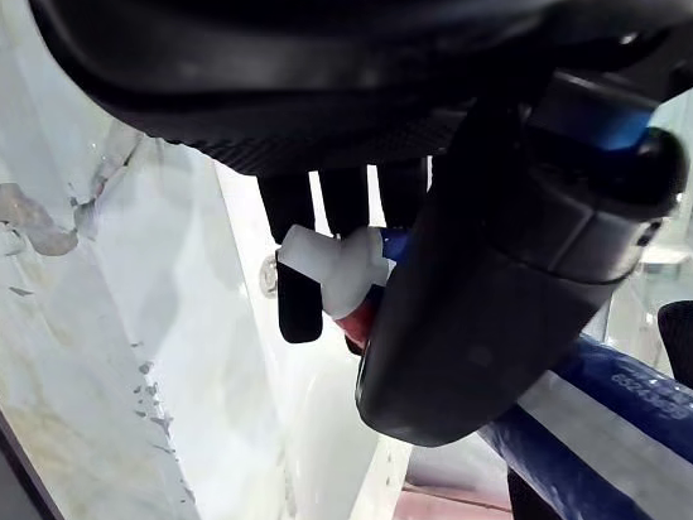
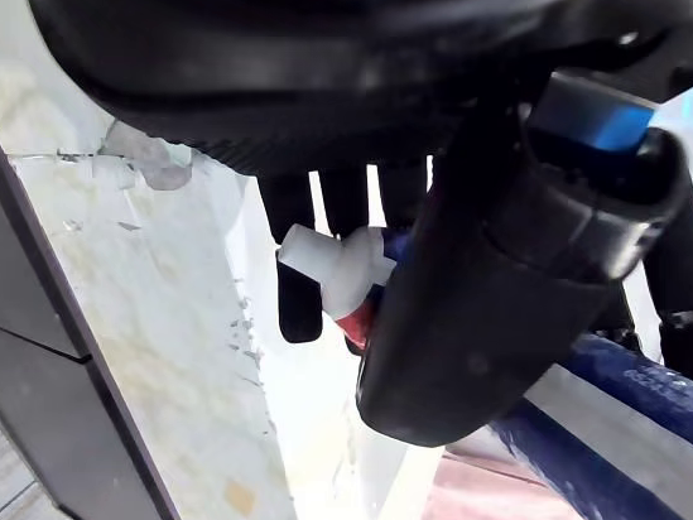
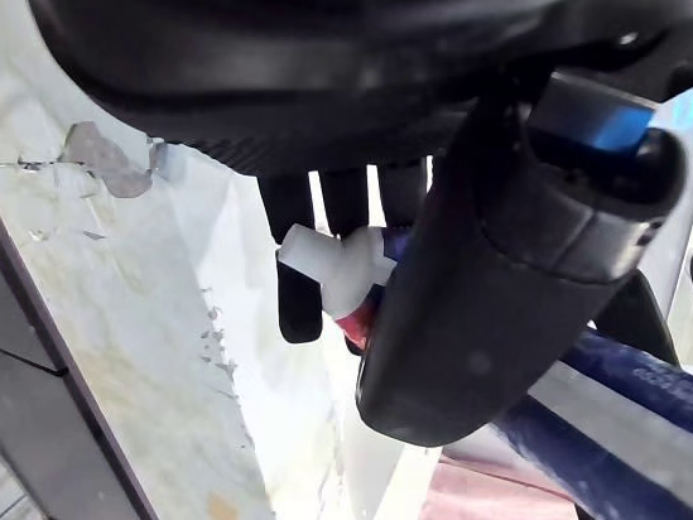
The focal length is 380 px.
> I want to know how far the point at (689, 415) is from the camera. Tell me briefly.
Somewhere near 2.3 inches.
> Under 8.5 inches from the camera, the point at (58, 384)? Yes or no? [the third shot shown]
no
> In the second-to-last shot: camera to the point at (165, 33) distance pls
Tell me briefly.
1.9 inches, roughly.
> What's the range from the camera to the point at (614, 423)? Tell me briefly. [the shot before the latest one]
Somewhere near 2.5 inches.
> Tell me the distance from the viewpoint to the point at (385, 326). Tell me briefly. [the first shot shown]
2.7 inches from the camera.
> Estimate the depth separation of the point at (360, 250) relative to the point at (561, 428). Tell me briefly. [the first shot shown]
Estimated 1.4 inches.
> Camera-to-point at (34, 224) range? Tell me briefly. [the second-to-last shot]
Looks like 10.0 inches.
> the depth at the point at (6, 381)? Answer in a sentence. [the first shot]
It's 9.5 inches away.
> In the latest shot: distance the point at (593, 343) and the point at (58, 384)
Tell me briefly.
roughly 14.3 inches
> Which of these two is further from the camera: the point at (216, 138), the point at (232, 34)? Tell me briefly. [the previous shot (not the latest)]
Looks like the point at (216, 138).
